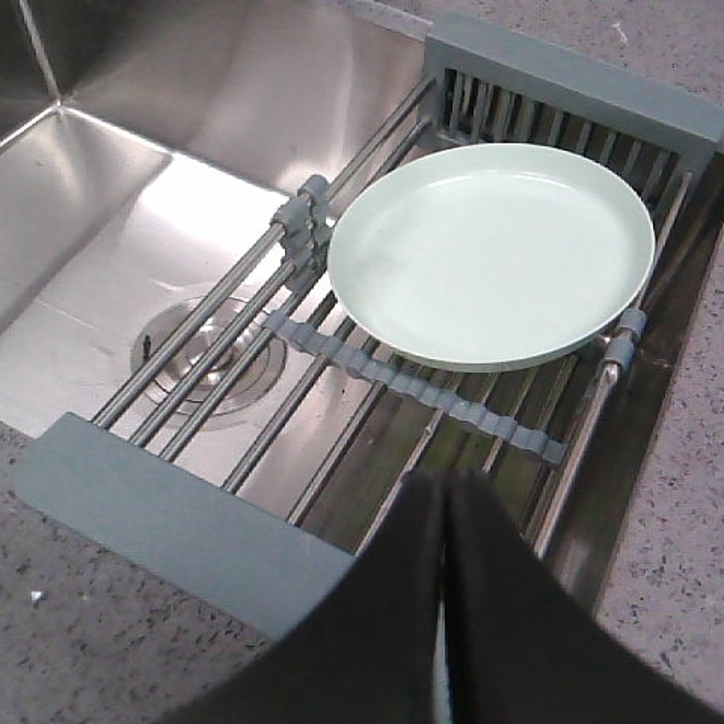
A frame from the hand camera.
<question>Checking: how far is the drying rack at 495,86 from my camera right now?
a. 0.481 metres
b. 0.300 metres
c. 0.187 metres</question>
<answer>a</answer>
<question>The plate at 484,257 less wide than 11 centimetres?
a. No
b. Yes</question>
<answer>a</answer>
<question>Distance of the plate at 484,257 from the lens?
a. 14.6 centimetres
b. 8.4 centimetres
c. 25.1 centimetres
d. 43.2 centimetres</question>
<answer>d</answer>
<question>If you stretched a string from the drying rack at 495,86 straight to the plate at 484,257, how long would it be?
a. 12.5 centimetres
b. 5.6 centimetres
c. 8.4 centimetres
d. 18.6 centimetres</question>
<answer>a</answer>
